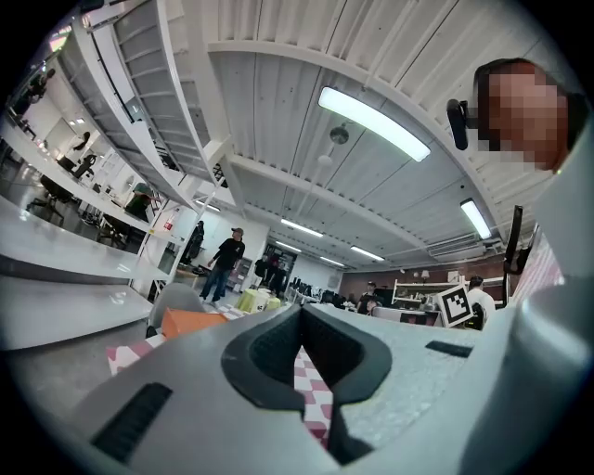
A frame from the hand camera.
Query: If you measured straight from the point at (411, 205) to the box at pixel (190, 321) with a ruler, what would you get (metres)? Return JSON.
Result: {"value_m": 3.21}
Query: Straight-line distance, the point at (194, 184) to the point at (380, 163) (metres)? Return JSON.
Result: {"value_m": 2.72}
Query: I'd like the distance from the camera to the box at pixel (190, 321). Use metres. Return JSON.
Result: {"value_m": 0.36}
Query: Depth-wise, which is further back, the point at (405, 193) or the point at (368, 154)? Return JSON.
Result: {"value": "point at (405, 193)"}
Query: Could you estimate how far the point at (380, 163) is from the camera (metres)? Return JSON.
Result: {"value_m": 1.74}
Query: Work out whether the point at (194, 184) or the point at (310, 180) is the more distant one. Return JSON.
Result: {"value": "point at (310, 180)"}
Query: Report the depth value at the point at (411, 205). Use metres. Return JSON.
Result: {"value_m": 2.19}
